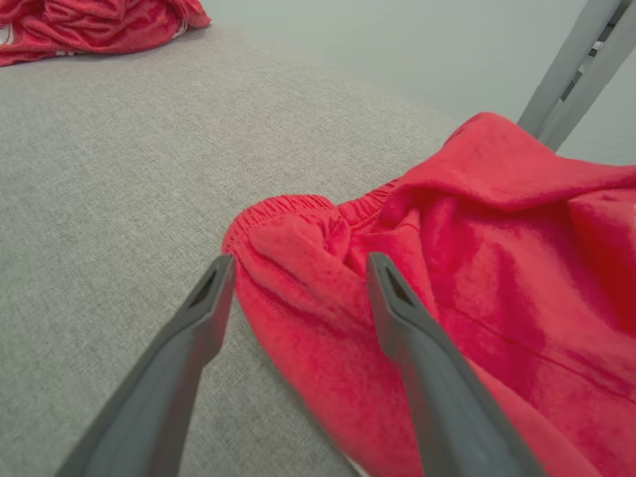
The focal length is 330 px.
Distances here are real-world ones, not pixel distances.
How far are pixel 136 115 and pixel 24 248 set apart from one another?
5.29 inches

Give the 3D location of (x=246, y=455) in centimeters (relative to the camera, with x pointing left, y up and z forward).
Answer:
(2.6, -7.8, 11.4)

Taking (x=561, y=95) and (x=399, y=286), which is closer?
(x=399, y=286)

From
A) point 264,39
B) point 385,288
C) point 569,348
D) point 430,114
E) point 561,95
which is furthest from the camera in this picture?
point 561,95

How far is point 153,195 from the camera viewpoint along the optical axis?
7.46 inches

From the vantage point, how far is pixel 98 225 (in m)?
0.172

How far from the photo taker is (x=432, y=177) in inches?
6.10

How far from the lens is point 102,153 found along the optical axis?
0.211 m

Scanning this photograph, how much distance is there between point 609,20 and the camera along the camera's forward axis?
0.440 m

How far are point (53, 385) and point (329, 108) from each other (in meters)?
0.271

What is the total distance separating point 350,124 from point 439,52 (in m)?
0.437

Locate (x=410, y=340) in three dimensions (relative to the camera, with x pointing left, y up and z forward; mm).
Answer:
(-21, -24, 77)

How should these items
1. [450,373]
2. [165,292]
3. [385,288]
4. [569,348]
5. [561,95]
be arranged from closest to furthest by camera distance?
[450,373]
[385,288]
[569,348]
[165,292]
[561,95]

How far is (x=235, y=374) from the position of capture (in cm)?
13.1

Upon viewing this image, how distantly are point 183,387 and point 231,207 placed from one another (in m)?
0.136

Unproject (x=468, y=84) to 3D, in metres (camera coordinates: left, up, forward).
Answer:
(-0.262, 0.268, 0.587)

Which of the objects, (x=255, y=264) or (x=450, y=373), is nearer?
(x=450, y=373)

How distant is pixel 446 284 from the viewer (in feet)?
0.480

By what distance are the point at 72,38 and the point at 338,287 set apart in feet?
1.239

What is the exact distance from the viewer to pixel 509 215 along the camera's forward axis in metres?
0.160

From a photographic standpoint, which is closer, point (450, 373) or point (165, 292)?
point (450, 373)

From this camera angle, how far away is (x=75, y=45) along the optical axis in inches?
11.56

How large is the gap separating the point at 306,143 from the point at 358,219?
3.80 inches
